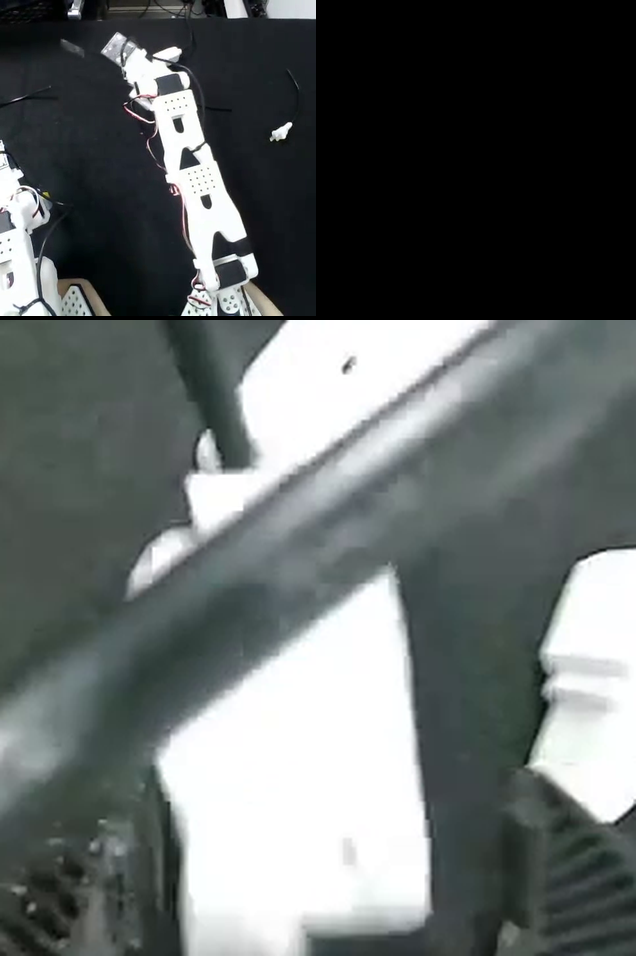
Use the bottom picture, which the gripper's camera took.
The estimated depth of point 485,579 from the camera is 6.6 in.
Seen from the camera, point 132,382 lies at a depth of 5.9 in.
Between point 562,865 and point 187,455, the one that comes first in depth is point 562,865.
